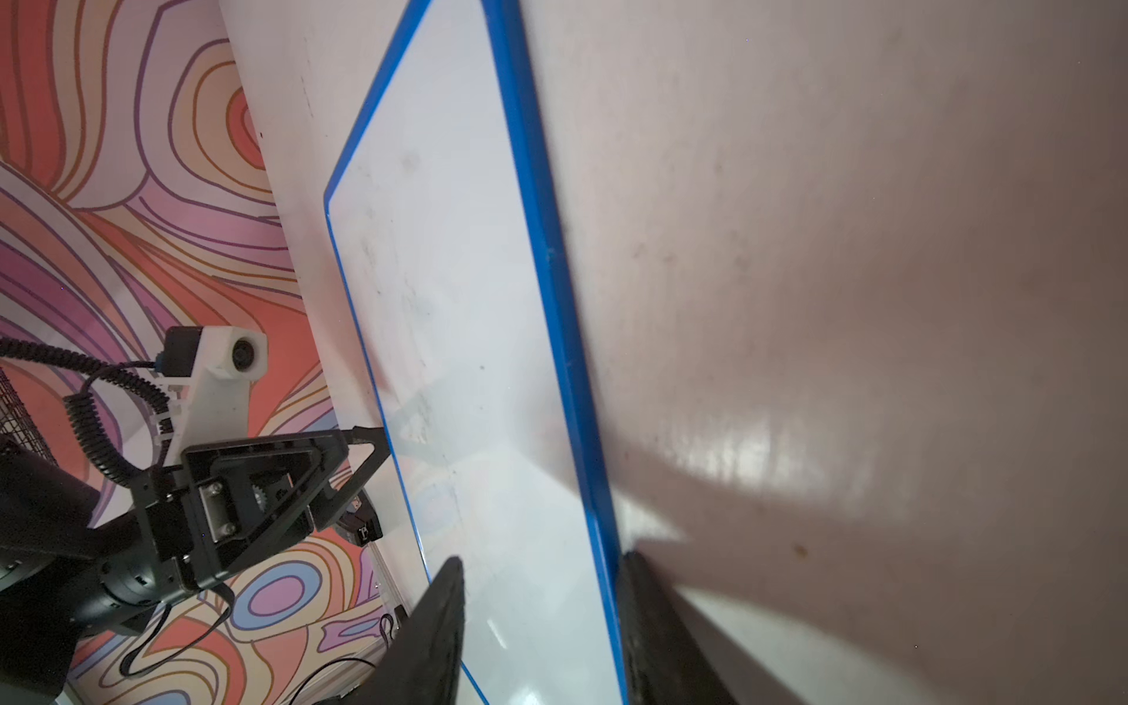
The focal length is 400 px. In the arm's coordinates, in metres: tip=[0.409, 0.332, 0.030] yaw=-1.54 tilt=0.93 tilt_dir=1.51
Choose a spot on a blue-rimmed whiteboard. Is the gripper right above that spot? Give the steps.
Blue-rimmed whiteboard: at (440, 204)
Going straight down, the gripper lands at: (608, 535)
Gap right in the image ≈ -0.072 m
Gap up in the image ≈ 0.075 m
Image right, in the arm's axes = (cos(yaw), sin(yaw)) = (cos(-1.54), sin(-1.54)) = (0.031, -1.000)
Image up, in the arm's axes = (-sin(yaw), cos(yaw)) = (1.000, 0.031)
Move = gap right × image right + gap up × image up = -0.072 × (0.031, -1.000) + 0.075 × (1.000, 0.031) = (0.073, 0.074) m
New position = tip + move = (0.409, 0.332) + (0.073, 0.074) = (0.482, 0.406) m
Distance to move = √(0.073² + 0.074²) = 0.104 m
Lined up (within 0.02 m)? 0.104 ≥ 0.02, so no
